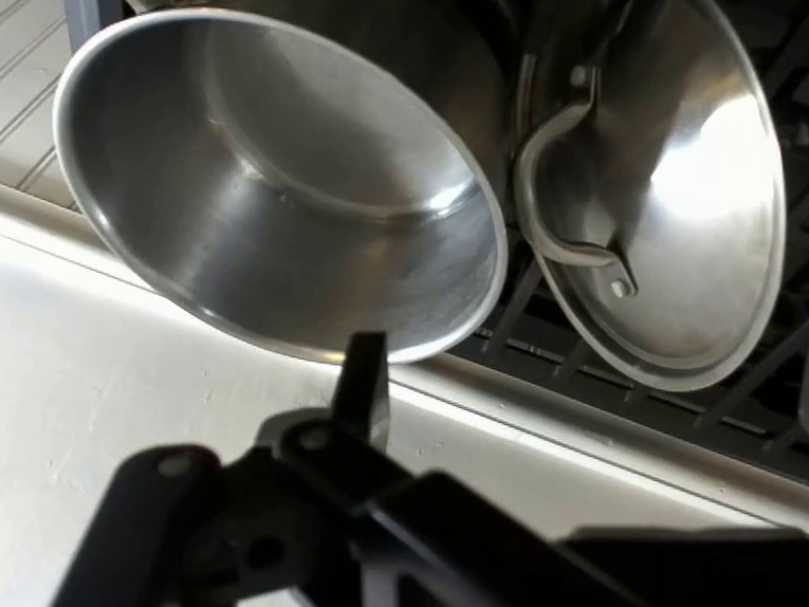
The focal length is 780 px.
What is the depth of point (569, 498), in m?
0.580
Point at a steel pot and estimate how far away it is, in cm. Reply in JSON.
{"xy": [279, 155], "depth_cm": 42.2}
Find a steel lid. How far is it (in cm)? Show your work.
Pixel: (670, 198)
Edge pixels: (523, 136), (785, 202)
Span in pixels = √((785 - 523)² + (202 - 136)²) = 270 px
Real span ≈ 10.7 cm
Depth = focal length × real span / span in pixels = 780 × 10.7 / 270 = 30.9 cm
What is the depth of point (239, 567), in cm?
11.3
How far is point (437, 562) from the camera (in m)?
0.083
